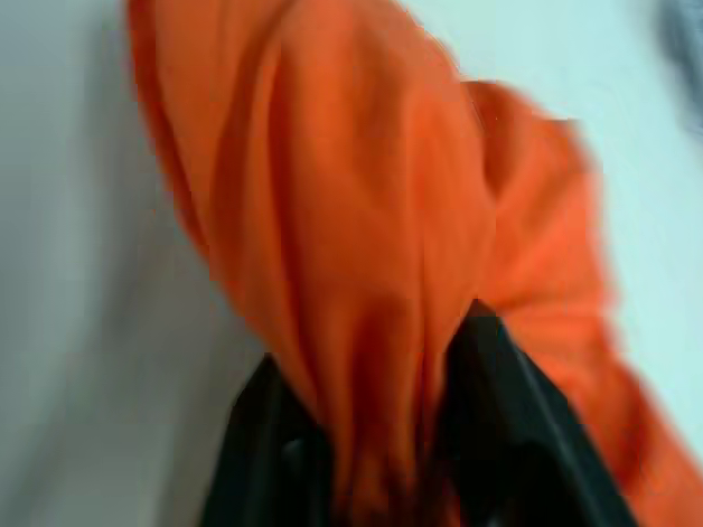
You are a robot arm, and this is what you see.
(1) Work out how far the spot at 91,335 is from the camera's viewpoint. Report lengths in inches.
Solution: ~3.6 inches
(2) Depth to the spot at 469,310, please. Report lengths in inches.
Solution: ~2.6 inches
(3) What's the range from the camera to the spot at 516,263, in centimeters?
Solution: ~10.7 centimeters
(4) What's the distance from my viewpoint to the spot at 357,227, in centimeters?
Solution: ~6.3 centimeters
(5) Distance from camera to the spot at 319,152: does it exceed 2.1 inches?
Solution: yep
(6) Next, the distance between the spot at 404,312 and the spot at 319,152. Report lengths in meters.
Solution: ~0.027 meters
